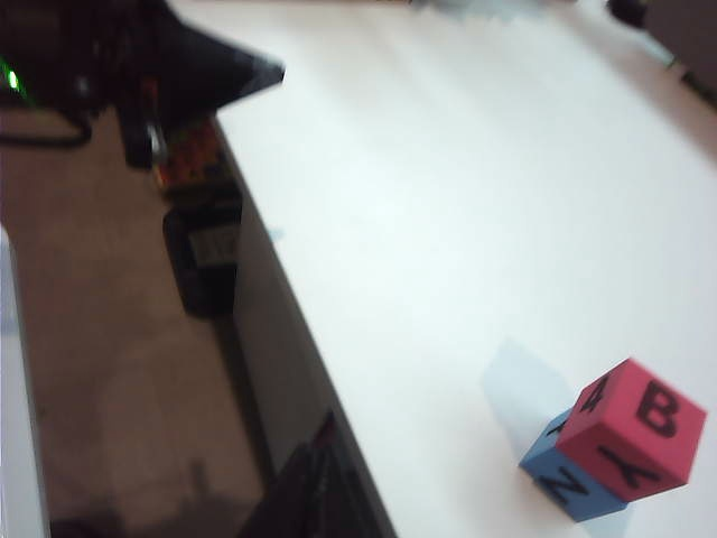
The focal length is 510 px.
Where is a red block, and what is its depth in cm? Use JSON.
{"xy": [631, 432], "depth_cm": 26.4}
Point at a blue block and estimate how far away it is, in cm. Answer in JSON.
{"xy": [578, 493], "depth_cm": 31.1}
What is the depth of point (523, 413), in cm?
36.8
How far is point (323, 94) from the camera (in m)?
0.54
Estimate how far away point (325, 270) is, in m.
0.40
